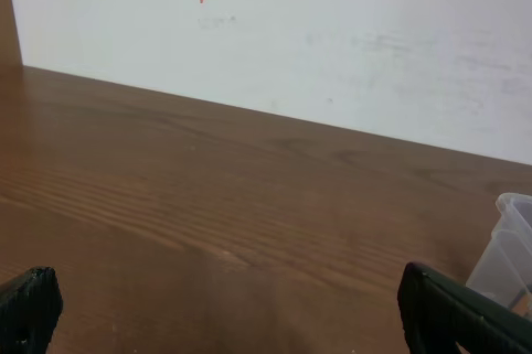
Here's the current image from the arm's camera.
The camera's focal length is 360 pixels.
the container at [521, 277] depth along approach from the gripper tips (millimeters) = 106
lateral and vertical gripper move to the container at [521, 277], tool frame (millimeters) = right: 199, then down: 104
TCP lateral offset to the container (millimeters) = right: 199
